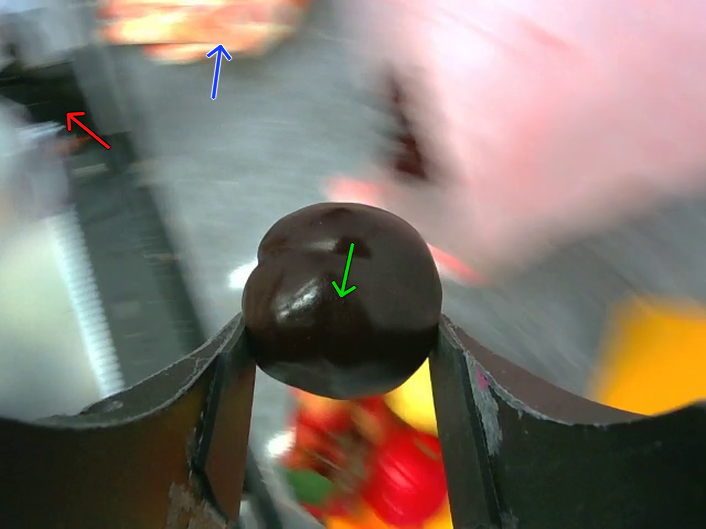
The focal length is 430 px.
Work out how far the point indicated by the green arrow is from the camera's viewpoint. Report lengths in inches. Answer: 4.6 in
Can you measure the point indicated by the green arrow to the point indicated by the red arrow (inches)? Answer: 23.1 in
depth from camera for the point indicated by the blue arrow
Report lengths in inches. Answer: 20.0 in
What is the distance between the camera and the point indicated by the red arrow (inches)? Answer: 21.2 in
